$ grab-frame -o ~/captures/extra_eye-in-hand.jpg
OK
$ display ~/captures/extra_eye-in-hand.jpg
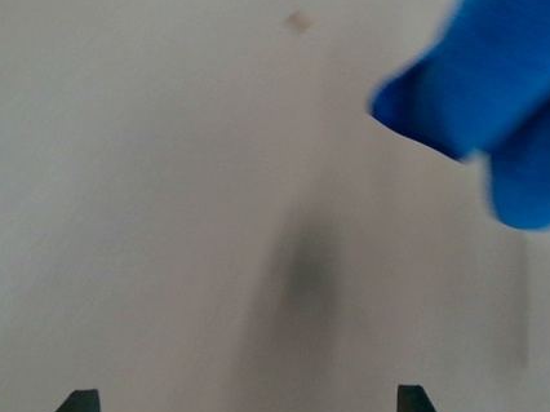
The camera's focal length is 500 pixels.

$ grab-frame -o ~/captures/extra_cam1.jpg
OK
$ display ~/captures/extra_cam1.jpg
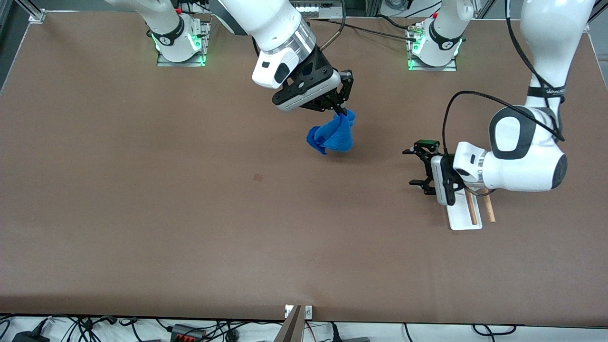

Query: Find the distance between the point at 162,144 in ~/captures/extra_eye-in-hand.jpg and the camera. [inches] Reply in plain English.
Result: Around 16.7 inches.
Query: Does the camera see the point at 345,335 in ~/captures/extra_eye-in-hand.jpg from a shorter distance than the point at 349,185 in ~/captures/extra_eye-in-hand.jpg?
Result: yes
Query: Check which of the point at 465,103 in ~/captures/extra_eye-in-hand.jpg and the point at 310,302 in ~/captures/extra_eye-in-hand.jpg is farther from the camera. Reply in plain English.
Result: The point at 310,302 in ~/captures/extra_eye-in-hand.jpg, it's more distant.
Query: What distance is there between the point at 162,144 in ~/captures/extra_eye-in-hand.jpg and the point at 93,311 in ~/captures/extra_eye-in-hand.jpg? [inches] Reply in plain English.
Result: Roughly 5.9 inches in a straight line.
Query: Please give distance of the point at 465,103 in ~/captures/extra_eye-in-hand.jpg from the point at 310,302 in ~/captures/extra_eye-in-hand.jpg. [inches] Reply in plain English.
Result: Approximately 9.2 inches.
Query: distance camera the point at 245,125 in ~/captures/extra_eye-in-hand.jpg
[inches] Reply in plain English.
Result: About 18.9 inches.
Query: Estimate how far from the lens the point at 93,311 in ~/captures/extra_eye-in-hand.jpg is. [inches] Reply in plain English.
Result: Estimated at 13.6 inches.
